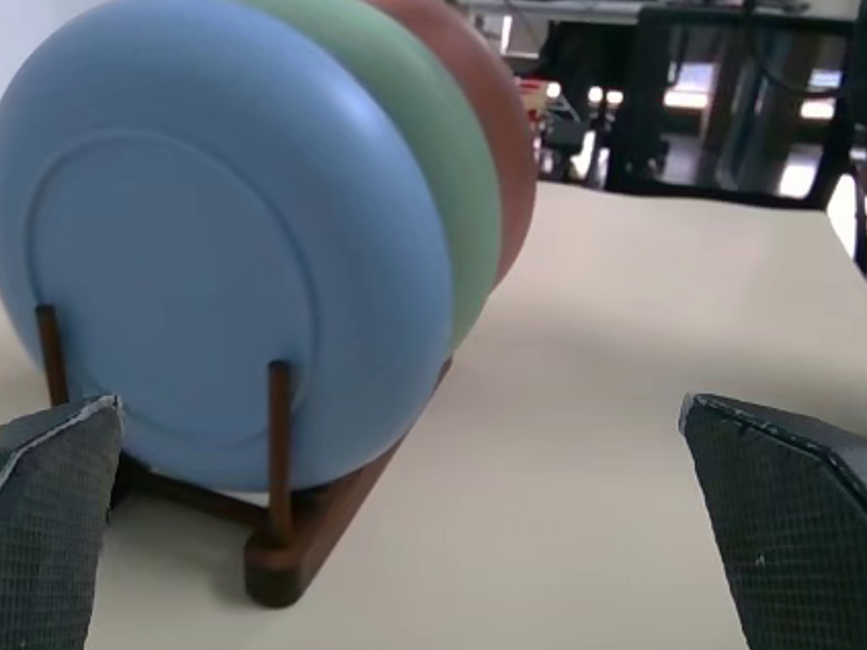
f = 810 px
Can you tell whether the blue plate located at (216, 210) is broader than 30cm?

No

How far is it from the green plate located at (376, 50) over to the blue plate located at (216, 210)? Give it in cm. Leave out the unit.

9.3

